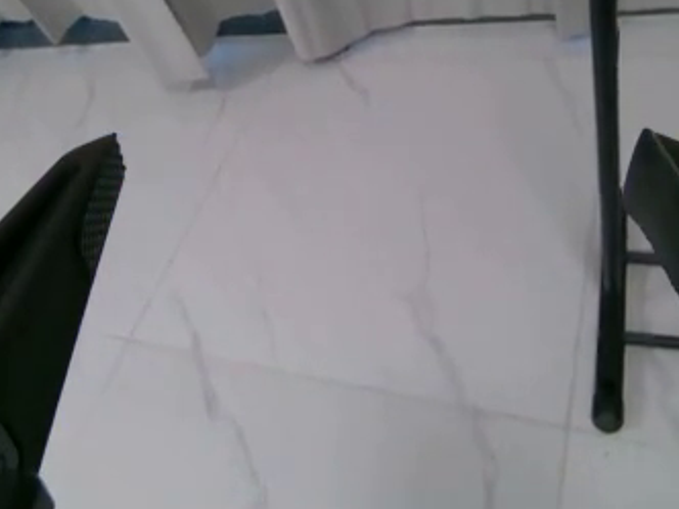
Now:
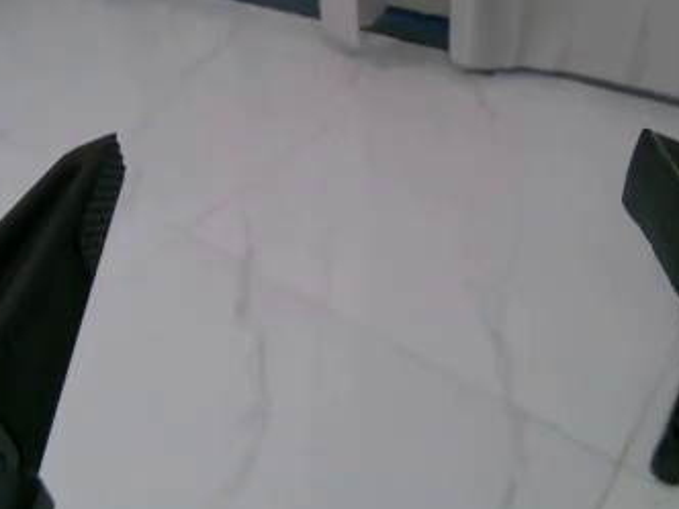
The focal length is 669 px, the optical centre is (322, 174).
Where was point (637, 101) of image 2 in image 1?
[488, 28]
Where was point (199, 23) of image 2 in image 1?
[54, 88]
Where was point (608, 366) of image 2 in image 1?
[534, 334]
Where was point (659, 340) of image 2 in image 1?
[569, 290]
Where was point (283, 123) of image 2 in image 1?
[176, 180]
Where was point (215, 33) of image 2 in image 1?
[74, 95]
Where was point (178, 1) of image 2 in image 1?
[23, 67]
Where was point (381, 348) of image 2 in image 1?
[342, 393]
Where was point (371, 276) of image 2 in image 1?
[310, 321]
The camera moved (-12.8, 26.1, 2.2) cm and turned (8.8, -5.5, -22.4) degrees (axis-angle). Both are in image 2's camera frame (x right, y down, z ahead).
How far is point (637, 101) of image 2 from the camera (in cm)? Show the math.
Match in image 1: (488, 28)
Lens distortion: small
With the camera's turn undone = (488, 28) rotated by (-8.8, 5.5, 22.4) degrees = (578, 215)
Shift in y = 215 − 101 = 114 px
Pixels from centre = 215 − 174 = 41 px
Depth = (focal length × move down − pixels from centre × move ahead) / shift = (669 × 26.1 − 41 × 2.2) / 114 = (17460.9 − 90.2) / 114 = 17370.7 / 114 = 152.4 cm
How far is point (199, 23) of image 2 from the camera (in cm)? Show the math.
Match in image 1: (54, 88)
Lens distortion: small
With the camera's turn undone = (54, 88) rotated by (-8.8, 5.5, 22.4) degrees = (159, 111)
Shift in y = 111 − 23 = 88 px
Pixels from centre = 111 − 174 = -63 px
Depth = (focal length × move down − pixels from centre × move ahead) / shift = (669 × 26.1 − (-63) × 2.2) / 88 = (17460.9 − (-138.6)) / 88 = 17599.5 / 88 = 200.0 cm
